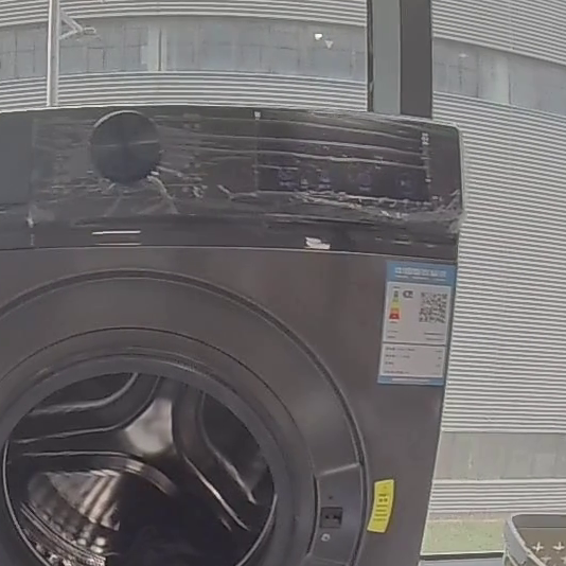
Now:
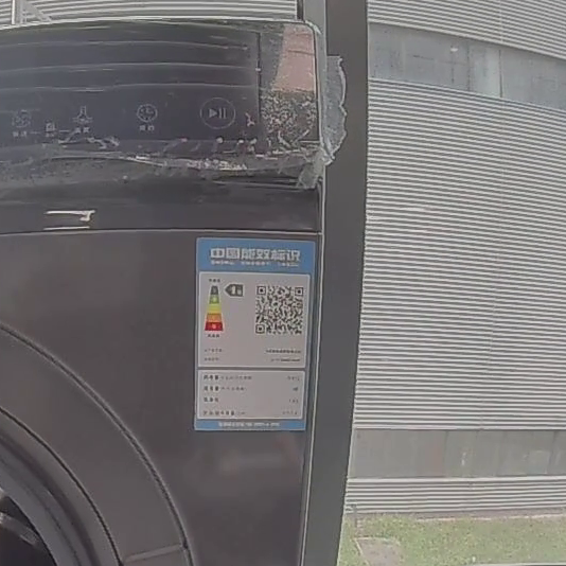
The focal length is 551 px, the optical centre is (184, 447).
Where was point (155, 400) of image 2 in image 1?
[354, 362]
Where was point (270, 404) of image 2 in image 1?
[424, 367]
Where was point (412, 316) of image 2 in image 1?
[458, 318]
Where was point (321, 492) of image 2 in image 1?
hidden
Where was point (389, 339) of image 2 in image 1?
hidden
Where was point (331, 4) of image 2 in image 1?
[403, 57]
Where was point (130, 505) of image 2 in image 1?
[328, 434]
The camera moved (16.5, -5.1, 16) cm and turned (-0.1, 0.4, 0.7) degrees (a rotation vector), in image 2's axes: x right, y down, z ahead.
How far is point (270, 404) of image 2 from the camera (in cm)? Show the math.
Match in image 1: (424, 367)
Lens distortion: too large to triangulate
Estimated depth ≈ 32.1 cm
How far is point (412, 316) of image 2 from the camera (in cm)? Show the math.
Match in image 1: (458, 318)
Lens distortion: too large to triangulate
Estimated depth ≈ 94.5 cm
